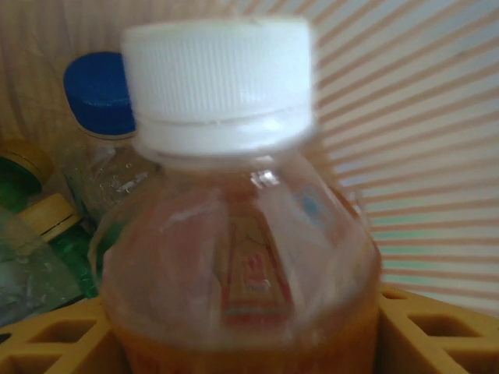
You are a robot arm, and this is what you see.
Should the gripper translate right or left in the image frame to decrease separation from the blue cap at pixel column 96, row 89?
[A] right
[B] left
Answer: B
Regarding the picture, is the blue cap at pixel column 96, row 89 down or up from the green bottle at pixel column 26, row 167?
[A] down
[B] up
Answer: B
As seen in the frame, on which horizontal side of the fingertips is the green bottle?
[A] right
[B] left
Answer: B
